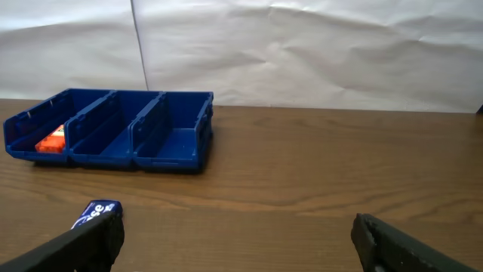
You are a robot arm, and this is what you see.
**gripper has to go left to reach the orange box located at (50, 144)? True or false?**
True.

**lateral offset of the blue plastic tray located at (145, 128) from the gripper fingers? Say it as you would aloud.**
Left by six inches.

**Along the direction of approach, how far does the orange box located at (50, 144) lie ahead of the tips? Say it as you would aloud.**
Ten inches.

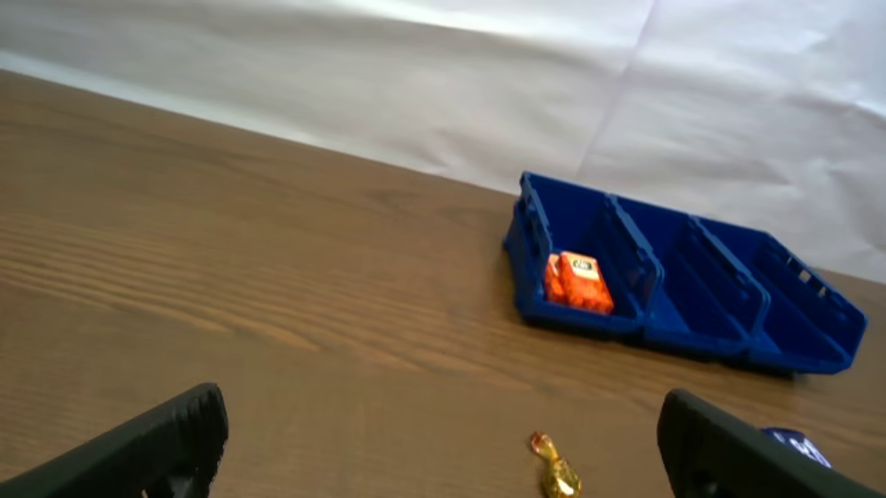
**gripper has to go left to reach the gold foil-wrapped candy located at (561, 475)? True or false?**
False.

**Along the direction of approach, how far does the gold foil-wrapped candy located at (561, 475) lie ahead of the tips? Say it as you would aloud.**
Four inches.

